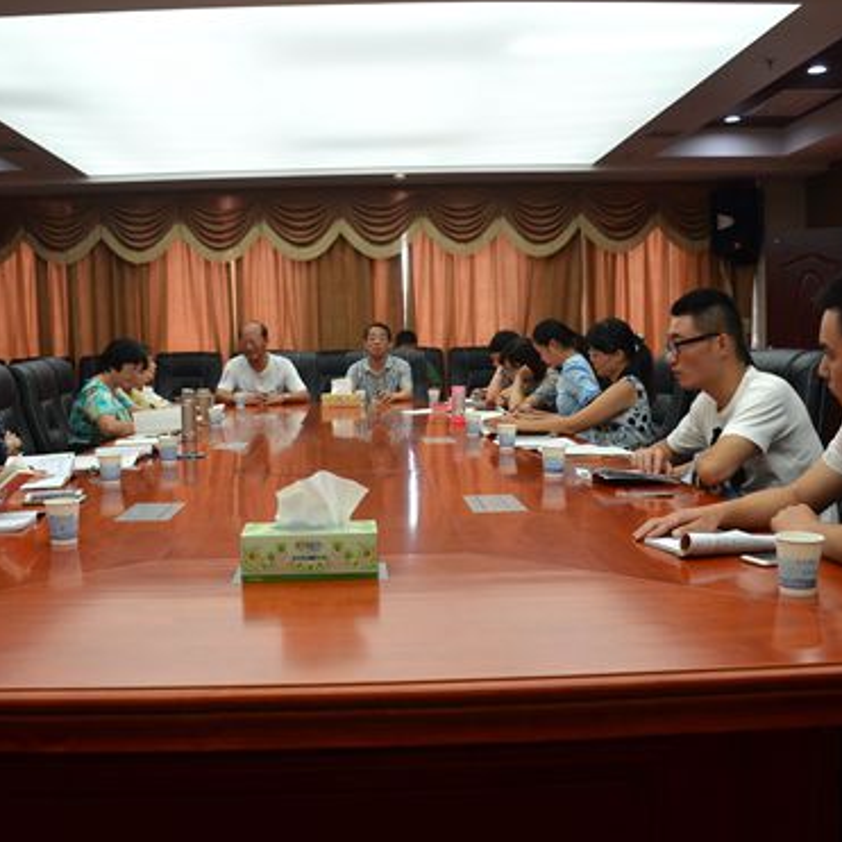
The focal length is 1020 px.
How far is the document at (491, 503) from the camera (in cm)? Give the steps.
Endpoints: (466, 505), (523, 503)
Real span: about 13.5 cm
Span in pixels = sqrt((523 - 466)^2 + (505 - 503)^2) = 57 px
Distance from the camera = focal length * real span / span in pixels = 1020 * 13.5 / 57 = 241.6 cm
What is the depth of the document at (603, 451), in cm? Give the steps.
Endpoints: (565, 449), (632, 454)
Real span: about 23.9 cm
Span in pixels = sqrt((632 - 565)^2 + (454 - 449)^2) = 67 px
Distance from the camera = focal length * real span / span in pixels = 1020 * 23.9 / 67 = 363.9 cm
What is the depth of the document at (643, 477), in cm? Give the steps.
Endpoints: (590, 478), (681, 478)
Real span: about 24.4 cm
Span in pixels = 681 - 590 = 91 px
Distance from the camera = focal length * real span / span in pixels = 1020 * 24.4 / 91 = 273.5 cm
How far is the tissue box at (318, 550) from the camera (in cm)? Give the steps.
Endpoints: (238, 552), (379, 549)
Real span: about 23.3 cm
Span in pixels = sqrt((379 - 238)^2 + (552 - 549)^2) = 141 px
Distance from the camera = focal length * real span / span in pixels = 1020 * 23.3 / 141 = 168.6 cm
